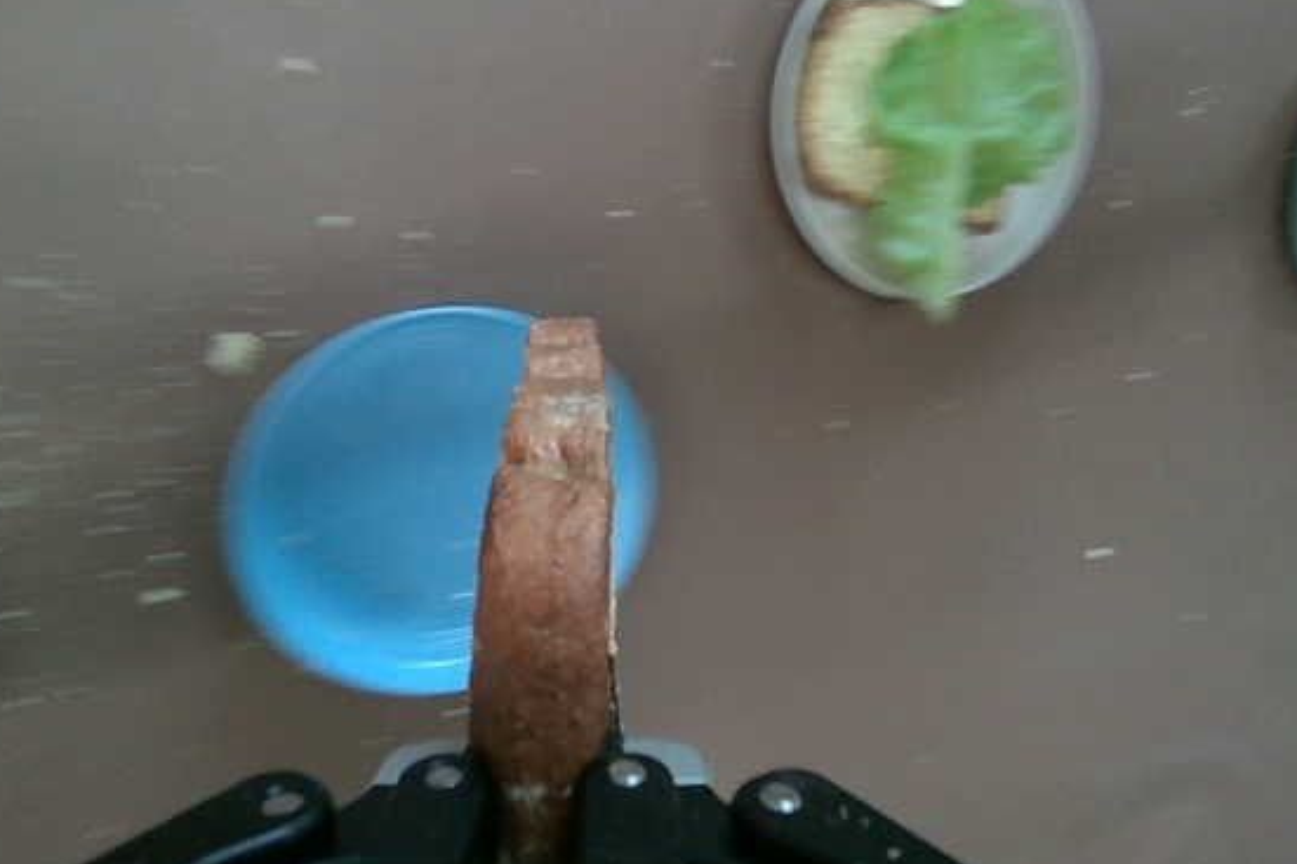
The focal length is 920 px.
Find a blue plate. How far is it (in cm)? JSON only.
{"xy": [366, 455], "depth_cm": 44.0}
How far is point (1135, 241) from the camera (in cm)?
57.5
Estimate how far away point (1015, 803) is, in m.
0.65
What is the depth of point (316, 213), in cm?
41.5
